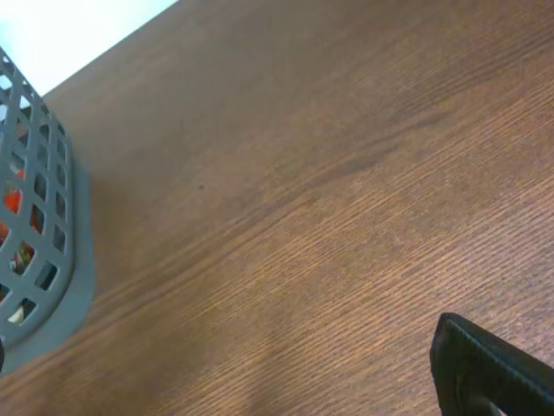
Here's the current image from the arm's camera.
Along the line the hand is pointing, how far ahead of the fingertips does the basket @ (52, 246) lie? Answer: ~164 mm
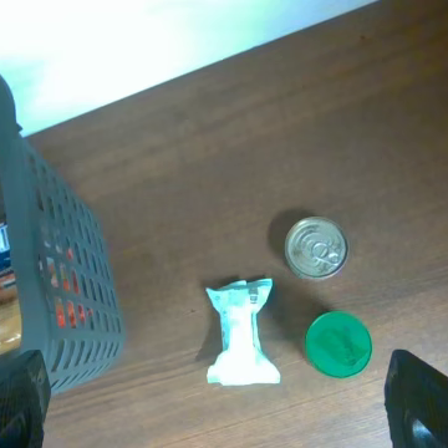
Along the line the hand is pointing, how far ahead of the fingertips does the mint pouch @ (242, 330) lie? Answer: ~298 mm
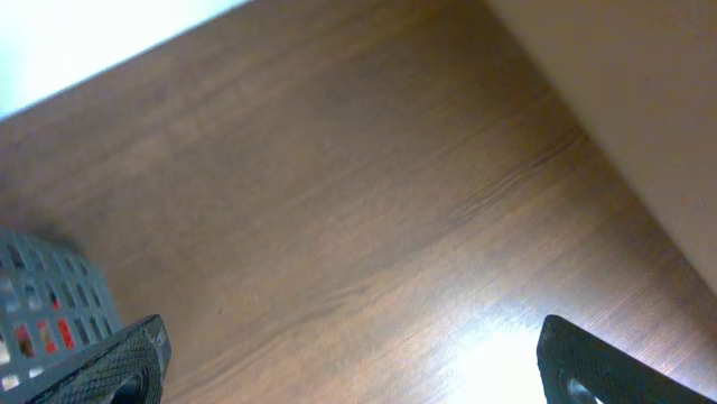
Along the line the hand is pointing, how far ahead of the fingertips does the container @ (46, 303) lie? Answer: ~151 mm
